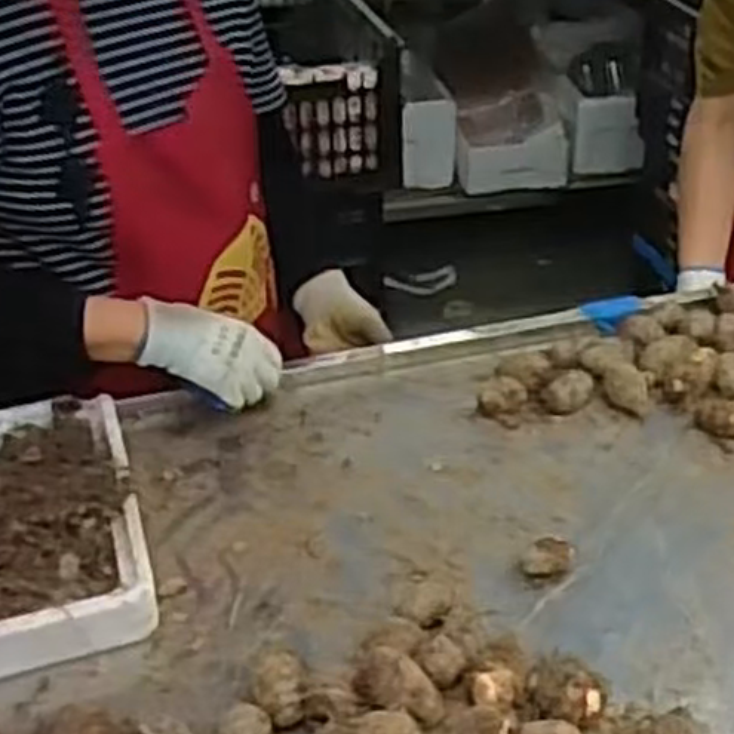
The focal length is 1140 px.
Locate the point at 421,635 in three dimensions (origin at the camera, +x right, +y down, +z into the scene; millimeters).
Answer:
(42, 200, 858)

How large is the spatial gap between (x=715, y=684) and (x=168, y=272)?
61.1 centimetres

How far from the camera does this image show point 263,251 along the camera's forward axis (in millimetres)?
1194

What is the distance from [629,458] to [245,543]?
1.207 feet

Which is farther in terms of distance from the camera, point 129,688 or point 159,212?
point 159,212

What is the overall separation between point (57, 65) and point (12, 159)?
89mm

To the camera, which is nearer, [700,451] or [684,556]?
[684,556]

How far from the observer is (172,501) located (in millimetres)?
1046

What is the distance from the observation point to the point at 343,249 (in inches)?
87.90

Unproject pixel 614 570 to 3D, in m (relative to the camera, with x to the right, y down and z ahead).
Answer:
(0.209, 0.171, 0.955)

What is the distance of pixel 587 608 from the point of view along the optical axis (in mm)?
922

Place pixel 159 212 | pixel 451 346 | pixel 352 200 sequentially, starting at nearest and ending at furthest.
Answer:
pixel 159 212 < pixel 451 346 < pixel 352 200

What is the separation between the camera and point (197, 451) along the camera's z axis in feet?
3.645

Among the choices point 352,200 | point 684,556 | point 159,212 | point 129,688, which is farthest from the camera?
point 352,200

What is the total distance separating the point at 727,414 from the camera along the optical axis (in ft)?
3.582

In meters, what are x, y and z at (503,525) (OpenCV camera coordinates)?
(0.121, 0.140, 1.004)

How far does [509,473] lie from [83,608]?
39.8 centimetres

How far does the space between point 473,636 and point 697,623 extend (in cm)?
18.7

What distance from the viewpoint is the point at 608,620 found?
0.909m

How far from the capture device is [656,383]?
114.6cm

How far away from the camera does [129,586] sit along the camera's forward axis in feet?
3.007

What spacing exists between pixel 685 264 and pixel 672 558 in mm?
513

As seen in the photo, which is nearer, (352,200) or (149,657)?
(149,657)
